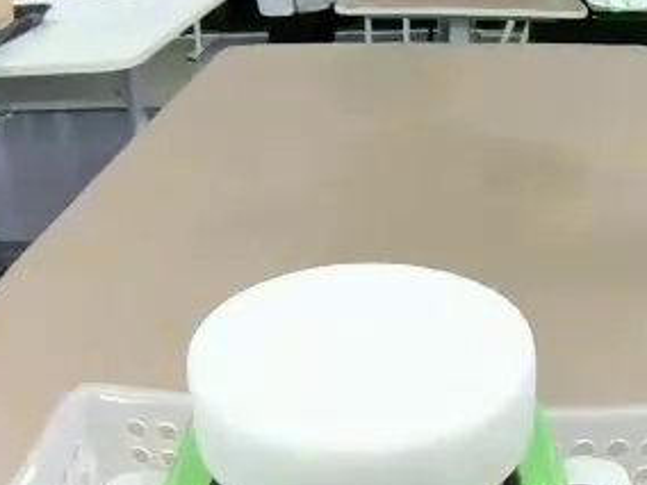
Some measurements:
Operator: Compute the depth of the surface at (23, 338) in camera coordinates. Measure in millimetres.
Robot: approximately 455 millimetres
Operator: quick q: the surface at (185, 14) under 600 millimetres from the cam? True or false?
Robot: false
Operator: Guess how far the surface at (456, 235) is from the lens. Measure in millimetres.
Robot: approximately 552 millimetres
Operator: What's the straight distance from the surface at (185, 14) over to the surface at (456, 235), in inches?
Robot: approximately 36.3 inches
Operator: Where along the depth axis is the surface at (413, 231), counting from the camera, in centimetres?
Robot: approximately 56.0 centimetres
